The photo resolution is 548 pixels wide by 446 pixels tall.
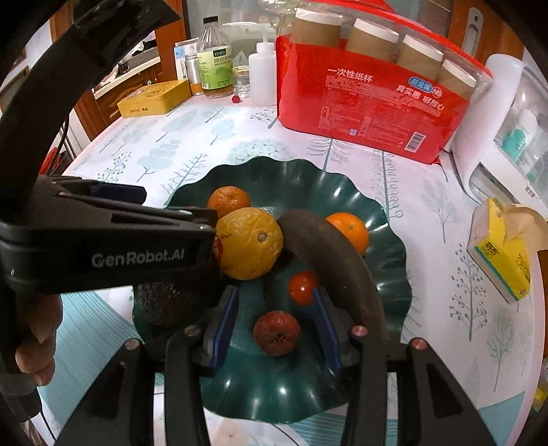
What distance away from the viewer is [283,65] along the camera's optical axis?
0.663ft

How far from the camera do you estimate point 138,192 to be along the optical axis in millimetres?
152

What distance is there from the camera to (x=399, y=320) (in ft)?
0.448

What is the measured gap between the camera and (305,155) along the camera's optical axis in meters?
0.266

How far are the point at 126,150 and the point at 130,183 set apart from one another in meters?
0.116

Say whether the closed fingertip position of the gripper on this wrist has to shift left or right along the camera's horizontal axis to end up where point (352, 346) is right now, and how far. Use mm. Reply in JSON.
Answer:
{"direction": "right", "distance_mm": 30}

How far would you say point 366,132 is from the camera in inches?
10.17

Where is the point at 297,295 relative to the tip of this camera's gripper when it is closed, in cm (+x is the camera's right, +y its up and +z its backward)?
(1.5, -0.7, -1.9)

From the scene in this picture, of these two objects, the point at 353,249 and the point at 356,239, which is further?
the point at 356,239

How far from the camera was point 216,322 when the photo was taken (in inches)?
3.35

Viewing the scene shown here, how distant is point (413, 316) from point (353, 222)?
0.370 feet

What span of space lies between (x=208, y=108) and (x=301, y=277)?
37.6 centimetres

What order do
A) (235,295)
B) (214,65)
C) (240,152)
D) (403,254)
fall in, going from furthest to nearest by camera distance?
1. (214,65)
2. (240,152)
3. (403,254)
4. (235,295)

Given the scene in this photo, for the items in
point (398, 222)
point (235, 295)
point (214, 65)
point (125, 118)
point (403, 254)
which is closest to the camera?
point (235, 295)

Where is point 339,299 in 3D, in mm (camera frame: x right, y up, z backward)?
(37, -37, -113)

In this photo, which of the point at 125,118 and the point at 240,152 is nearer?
the point at 240,152

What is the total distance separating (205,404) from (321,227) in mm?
148

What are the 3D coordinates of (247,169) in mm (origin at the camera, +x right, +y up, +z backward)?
(-30, 71, -217)

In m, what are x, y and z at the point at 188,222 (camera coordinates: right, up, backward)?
(-0.036, 0.005, -0.081)

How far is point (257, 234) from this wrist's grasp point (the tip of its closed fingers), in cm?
4.0

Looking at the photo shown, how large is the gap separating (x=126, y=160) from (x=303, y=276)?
0.335 m

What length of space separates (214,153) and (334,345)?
27.2cm

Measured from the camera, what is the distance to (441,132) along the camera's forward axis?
206 millimetres

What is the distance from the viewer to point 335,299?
116mm

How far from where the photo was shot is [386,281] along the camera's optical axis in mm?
159

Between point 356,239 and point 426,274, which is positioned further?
point 426,274

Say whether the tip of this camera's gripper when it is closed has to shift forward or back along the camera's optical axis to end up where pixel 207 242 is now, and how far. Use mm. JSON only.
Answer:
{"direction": "back", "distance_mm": 48}
